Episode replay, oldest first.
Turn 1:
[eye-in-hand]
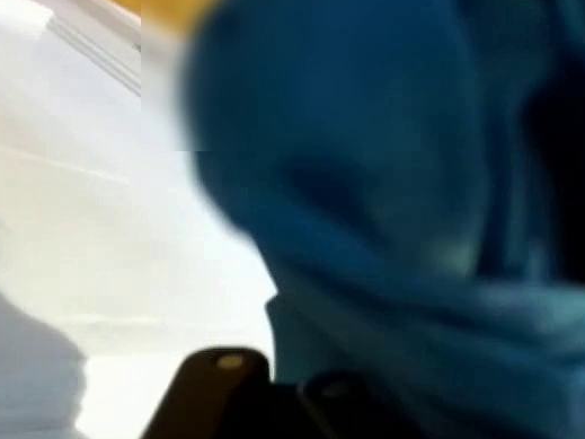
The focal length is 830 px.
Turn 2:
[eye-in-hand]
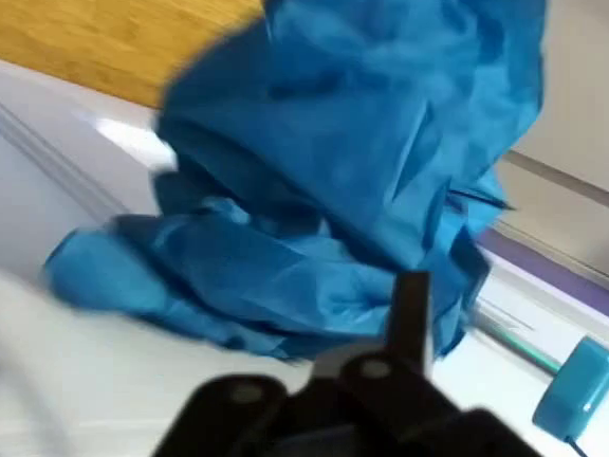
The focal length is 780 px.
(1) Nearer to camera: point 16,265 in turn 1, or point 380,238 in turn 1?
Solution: point 380,238 in turn 1
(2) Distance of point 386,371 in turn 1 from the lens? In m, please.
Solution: 0.113 meters
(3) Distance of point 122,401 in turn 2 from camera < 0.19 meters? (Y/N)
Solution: N
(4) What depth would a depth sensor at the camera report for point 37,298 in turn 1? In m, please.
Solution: 0.318 meters
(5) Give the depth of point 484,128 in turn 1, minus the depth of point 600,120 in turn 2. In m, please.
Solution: -1.319 meters
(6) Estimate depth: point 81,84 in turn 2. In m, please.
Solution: 1.204 meters
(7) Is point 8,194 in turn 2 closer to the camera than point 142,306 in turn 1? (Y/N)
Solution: N
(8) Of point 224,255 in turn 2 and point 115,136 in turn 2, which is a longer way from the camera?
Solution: point 115,136 in turn 2
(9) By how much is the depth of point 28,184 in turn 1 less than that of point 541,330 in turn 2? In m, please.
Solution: 0.337 meters
